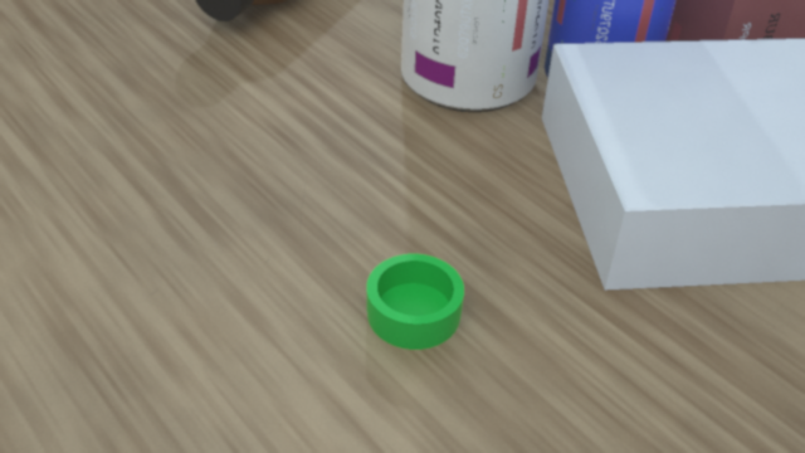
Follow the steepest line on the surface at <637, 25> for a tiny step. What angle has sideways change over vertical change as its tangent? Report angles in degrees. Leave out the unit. 0
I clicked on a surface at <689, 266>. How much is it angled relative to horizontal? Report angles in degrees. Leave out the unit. 90
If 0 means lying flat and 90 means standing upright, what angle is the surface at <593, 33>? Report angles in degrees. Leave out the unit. 90
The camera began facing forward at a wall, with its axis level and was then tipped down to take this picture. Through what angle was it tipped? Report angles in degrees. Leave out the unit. 42
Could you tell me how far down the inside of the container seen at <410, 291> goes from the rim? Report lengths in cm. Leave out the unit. 1.1
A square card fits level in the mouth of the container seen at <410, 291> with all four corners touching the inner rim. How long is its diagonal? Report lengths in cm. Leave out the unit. 2.7
